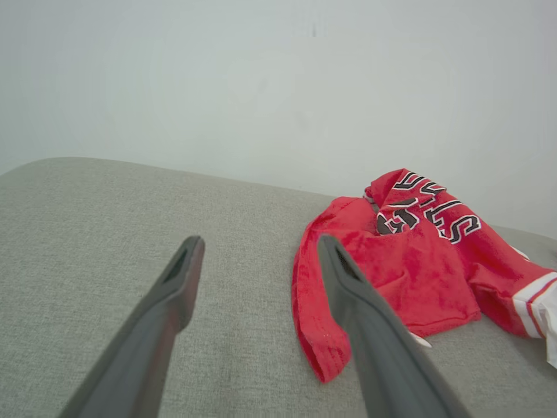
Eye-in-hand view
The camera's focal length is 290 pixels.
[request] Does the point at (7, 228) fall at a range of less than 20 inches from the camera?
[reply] yes
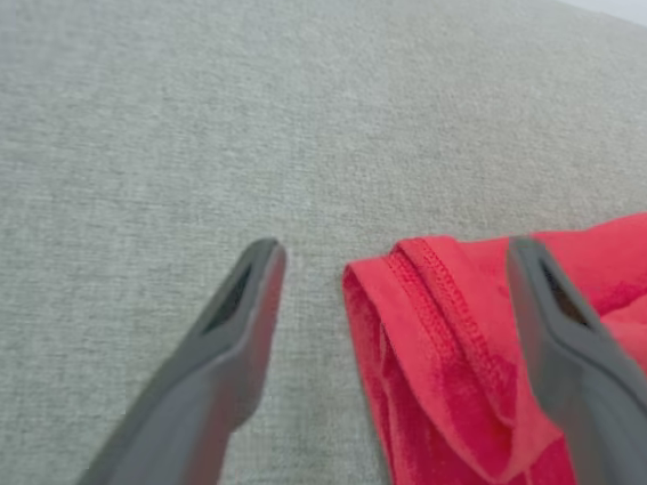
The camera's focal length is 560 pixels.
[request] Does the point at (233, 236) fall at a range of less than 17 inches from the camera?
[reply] yes
